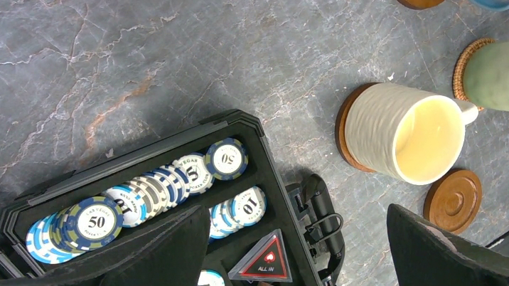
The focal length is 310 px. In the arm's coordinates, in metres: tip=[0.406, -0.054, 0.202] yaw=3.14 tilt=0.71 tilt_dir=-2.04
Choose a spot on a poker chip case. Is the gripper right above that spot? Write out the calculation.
Poker chip case: pixel (60, 192)
Going straight down, the gripper lands at: (238, 153)
Error right in the image ≈ -0.138 m
Error up in the image ≈ -0.016 m
Image right, in the arm's axes = (cos(yaw), sin(yaw)) = (cos(3.14), sin(3.14)) = (-1.000, 0.002)
Image up, in the arm's axes = (-sin(yaw), cos(yaw)) = (-0.002, -1.000)
Move = error right × image right + error up × image up = -0.138 × (-1.000, 0.002) + (-0.016) × (-0.002, -1.000) = (0.138, 0.016) m
Goal = tip + move = (0.406, -0.054) + (0.138, 0.016) = (0.544, -0.038) m
Distance to move = √(0.138² + 0.016²) = 0.139 m
Lined up (within 0.02 m)? 0.139 ≥ 0.02, so no
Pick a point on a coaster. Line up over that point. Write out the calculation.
Coaster: pixel (483, 42)
Going straight down, the gripper lands at: (238, 153)
Error right in the image ≈ 0.340 m
Error up in the image ≈ 0.119 m
Image right, in the arm's axes = (cos(yaw), sin(yaw)) = (cos(3.14), sin(3.14)) = (-1.000, 0.002)
Image up, in the arm's axes = (-sin(yaw), cos(yaw)) = (-0.002, -1.000)
Move = error right × image right + error up × image up = 0.340 × (-1.000, 0.002) + 0.119 × (-0.002, -1.000) = (-0.340, -0.118) m
Goal = tip + move = (0.406, -0.054) + (-0.340, -0.118) = (0.066, -0.172) m
Distance to move = √((-0.340)² + (-0.118)²) = 0.360 m
Already lined up (within 0.02 m)? 0.360 ≥ 0.02, so no
